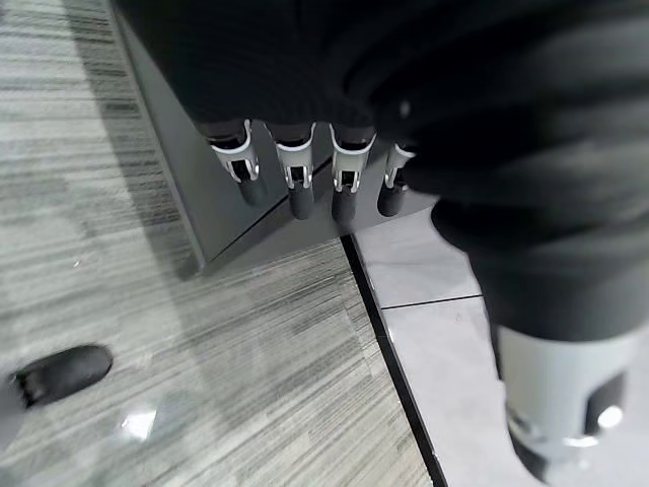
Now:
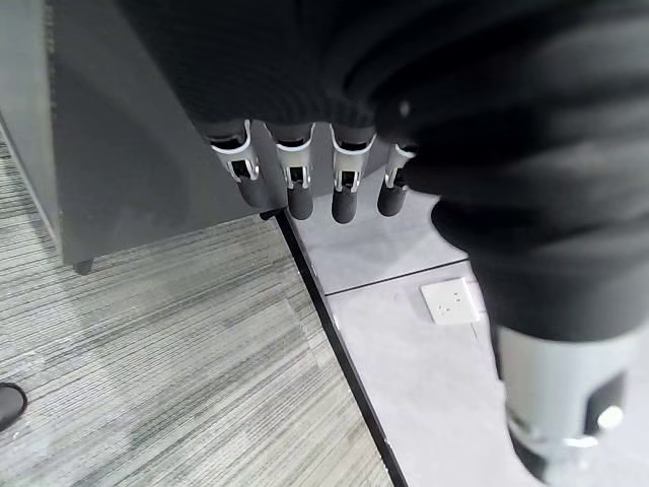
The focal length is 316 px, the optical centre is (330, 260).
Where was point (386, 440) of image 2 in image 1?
[434, 453]
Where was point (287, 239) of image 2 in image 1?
[348, 254]
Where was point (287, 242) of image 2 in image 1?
[347, 257]
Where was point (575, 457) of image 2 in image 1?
on the gripper
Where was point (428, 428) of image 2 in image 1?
[480, 446]
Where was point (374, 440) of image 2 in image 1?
[421, 452]
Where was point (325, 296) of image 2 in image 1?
[381, 309]
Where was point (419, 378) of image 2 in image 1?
[475, 397]
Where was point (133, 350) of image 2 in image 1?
[220, 350]
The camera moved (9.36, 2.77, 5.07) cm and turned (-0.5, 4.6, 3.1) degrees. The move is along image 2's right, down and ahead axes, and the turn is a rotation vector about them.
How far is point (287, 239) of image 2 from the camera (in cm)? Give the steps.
In image 1: (348, 254)
Lens distortion: small
With the camera's turn undone = (348, 254) rotated by (0.5, -4.6, -3.1) degrees = (322, 251)
Shift in x = 322 - 287 = 35 px
Pixels from centre = 322 - 330 = -8 px
Depth = (focal length × move right - pixels from centre × move ahead) / shift = (316 × 9.36 - (-8) × 5.07) / 35 = (2957.76 - (-40.56)) / 35 = 2998.32 / 35 = 85.7 cm
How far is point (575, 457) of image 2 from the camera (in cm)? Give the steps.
In image 1: it moves with the camera, so can't triangulate
Depth by eye ≈ 9.7 cm
